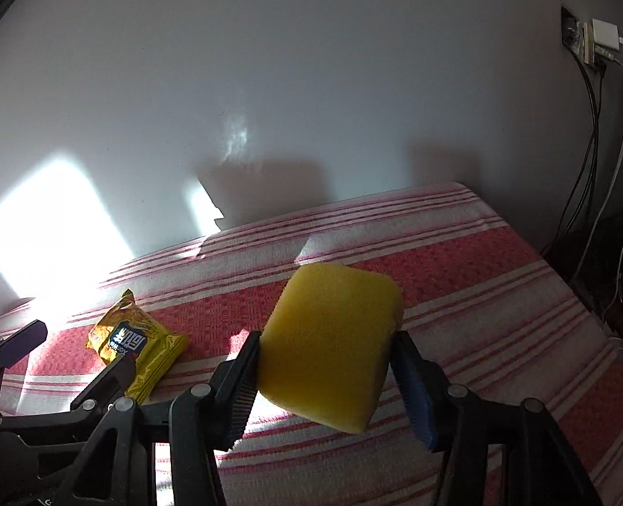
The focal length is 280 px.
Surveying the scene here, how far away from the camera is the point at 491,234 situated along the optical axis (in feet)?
0.705

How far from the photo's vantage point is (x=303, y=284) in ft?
0.385

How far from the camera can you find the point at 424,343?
0.149 m

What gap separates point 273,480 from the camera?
100mm

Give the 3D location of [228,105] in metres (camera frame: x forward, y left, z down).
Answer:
(0.182, 0.064, -0.112)

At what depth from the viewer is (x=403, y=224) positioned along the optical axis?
235 millimetres

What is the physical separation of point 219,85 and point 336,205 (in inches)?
6.11

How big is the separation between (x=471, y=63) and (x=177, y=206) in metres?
0.313

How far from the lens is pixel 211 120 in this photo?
7.33 inches

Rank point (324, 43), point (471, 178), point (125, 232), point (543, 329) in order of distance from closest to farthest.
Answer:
point (543, 329) < point (324, 43) < point (125, 232) < point (471, 178)

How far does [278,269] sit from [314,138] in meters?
0.113

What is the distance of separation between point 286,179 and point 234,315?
0.415 feet

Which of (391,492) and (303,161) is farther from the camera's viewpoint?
(303,161)

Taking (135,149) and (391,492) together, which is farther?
(135,149)

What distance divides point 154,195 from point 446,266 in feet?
0.822

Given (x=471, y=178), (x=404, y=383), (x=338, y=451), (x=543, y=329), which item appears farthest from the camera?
(x=471, y=178)

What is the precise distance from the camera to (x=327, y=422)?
0.088 meters

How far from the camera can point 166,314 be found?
185 millimetres

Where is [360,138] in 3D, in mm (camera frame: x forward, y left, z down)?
(229, -42, -102)

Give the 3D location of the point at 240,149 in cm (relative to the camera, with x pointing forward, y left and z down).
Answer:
(20.9, 5.8, -8.5)

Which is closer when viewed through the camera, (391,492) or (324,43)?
(391,492)

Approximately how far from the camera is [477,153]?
0.866 feet

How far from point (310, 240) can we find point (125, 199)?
0.174m
